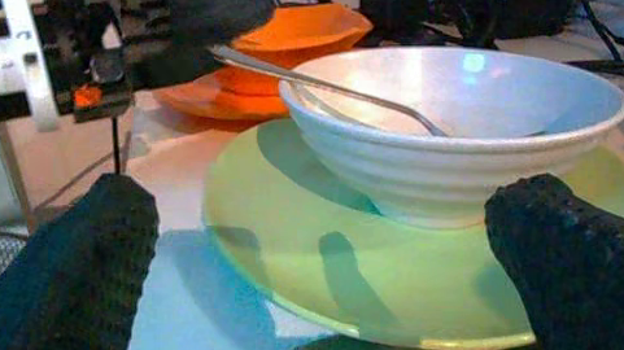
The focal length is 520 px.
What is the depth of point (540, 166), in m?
0.195
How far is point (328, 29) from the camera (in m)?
0.516
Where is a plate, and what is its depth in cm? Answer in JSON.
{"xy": [376, 279], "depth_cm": 20.2}
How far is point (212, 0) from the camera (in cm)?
24.9
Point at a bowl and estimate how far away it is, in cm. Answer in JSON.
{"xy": [428, 182], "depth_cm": 20.7}
